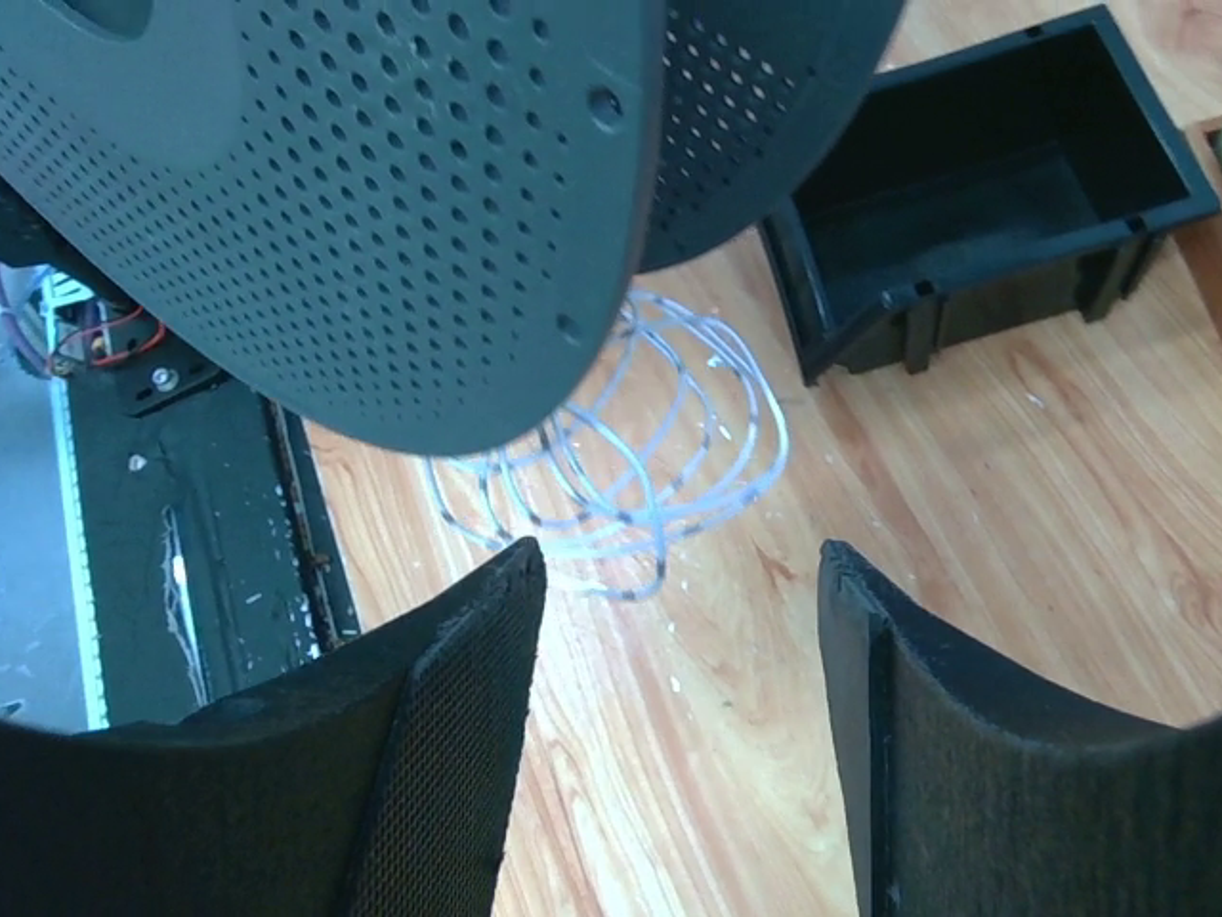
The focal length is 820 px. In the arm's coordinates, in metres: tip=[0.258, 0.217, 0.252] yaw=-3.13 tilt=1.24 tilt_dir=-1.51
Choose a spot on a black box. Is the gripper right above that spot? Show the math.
Black box: pixel (1001, 190)
Going straight down, the gripper lands at: (784, 686)
Error right in the image ~ 0.123 m
Error up in the image ~ 0.252 m
Image right, in the arm's axes = (cos(yaw), sin(yaw)) = (cos(-3.13), sin(-3.13)) = (-1.000, -0.012)
Image up, in the arm's axes = (-sin(yaw), cos(yaw)) = (0.012, -1.000)
Move = error right * image right + error up * image up = 0.123 * (-1.000, -0.012) + 0.252 * (0.012, -1.000) = (-0.120, -0.253) m
New position = tip + move = (0.258, 0.217) + (-0.120, -0.253) = (0.138, -0.036) m
Distance to move = sqrt((-0.120)**2 + (-0.253)**2) = 0.280 m
Lined up (within 0.02 m)? 0.280 >= 0.02, so no
